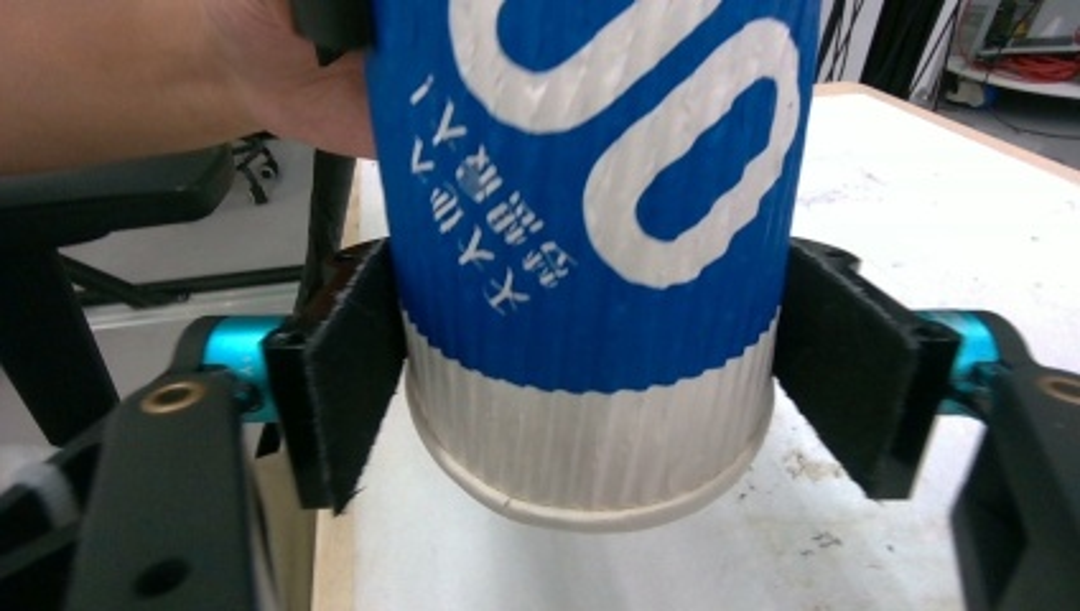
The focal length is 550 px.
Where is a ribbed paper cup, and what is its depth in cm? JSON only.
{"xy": [589, 126], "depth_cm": 6.6}
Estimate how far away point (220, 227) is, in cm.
199.7
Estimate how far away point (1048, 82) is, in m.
2.131
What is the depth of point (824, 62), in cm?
114.4
